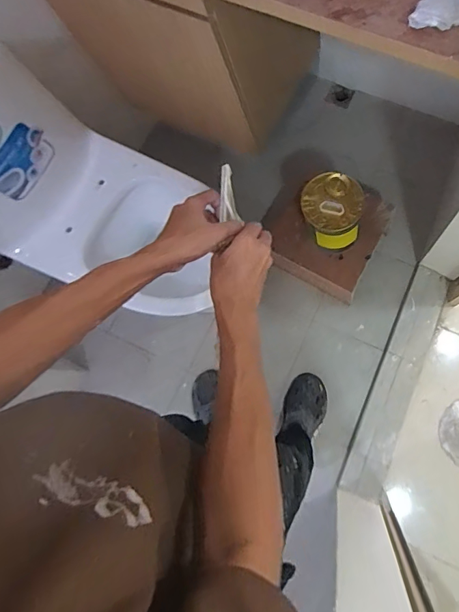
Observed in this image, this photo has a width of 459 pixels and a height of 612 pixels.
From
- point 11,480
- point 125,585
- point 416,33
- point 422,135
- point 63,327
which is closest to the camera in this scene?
point 125,585

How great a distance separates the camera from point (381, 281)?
1.357 meters

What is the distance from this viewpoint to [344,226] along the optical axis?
103.9 cm

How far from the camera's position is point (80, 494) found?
0.399 m

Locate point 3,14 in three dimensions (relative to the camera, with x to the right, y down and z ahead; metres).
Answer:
(-0.496, -0.665, 1.019)

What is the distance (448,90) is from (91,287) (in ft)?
4.862

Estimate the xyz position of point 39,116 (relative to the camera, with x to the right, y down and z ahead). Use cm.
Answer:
(-41.2, -44.1, 105.2)

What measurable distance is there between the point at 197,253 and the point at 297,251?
0.734 m

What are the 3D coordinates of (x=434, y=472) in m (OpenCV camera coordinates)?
(0.611, 0.471, 1.298)

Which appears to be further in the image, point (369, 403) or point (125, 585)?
point (369, 403)

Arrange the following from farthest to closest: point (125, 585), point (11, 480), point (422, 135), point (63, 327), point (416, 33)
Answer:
1. point (422, 135)
2. point (416, 33)
3. point (63, 327)
4. point (11, 480)
5. point (125, 585)

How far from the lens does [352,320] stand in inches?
53.75

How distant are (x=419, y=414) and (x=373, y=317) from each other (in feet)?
1.036

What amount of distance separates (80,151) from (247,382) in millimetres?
894

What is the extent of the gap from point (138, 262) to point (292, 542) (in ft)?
3.222

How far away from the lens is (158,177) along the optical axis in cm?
121.6

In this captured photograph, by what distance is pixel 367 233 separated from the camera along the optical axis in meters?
1.180

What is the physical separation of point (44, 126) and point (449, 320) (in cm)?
122.9

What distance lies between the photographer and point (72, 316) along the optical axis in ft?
1.665

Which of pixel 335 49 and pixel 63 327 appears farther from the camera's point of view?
pixel 335 49

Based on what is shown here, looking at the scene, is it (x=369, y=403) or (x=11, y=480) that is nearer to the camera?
(x=11, y=480)

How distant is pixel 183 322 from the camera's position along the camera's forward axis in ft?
4.895

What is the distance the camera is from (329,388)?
137.0 centimetres
